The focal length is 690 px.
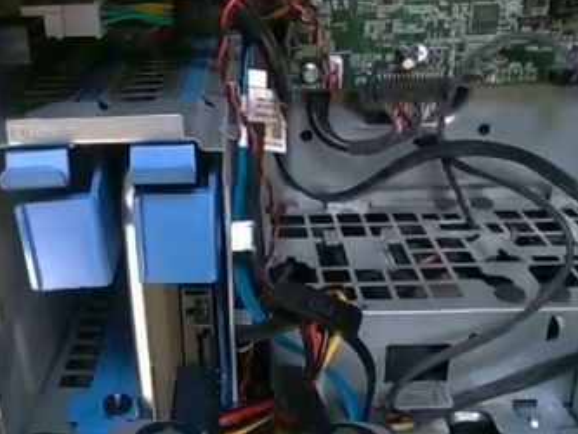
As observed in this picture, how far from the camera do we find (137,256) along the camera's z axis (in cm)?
18.0

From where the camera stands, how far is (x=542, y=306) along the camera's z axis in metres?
0.266

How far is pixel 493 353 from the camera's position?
272mm

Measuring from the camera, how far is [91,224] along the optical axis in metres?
0.174

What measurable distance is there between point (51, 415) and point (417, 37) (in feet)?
0.694

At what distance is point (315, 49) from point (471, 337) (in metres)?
0.133

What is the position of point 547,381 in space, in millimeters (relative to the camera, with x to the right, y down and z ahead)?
(98, 63, 281)

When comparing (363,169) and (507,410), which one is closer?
(507,410)

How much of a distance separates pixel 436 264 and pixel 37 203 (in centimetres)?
17.7

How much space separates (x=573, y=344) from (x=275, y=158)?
0.487ft

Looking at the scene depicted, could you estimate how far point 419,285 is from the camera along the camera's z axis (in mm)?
280

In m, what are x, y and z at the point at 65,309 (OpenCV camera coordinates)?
(-0.092, 0.038, 0.273)

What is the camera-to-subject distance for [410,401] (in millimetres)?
269

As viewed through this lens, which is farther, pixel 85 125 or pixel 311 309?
pixel 311 309

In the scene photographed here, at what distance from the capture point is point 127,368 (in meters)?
0.258

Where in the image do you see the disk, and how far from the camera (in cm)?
(169, 275), 18.3 cm

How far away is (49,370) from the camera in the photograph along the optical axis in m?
0.253

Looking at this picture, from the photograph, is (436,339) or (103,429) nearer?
(103,429)
